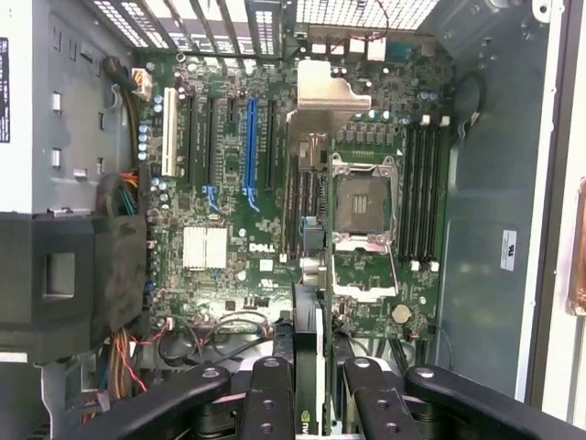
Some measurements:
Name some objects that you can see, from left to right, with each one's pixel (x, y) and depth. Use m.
1. multicolored wire bundle: [128, 192]; 0.338 m
2. black cable: [168, 339]; 0.380 m
3. green motherboard: [229, 203]; 0.373 m
4. metal CPU socket: [363, 201]; 0.375 m
5. black cable: [382, 342]; 0.397 m
6. black cable: [399, 356]; 0.403 m
7. black cable: [421, 345]; 0.399 m
8. black cable: [464, 126]; 0.349 m

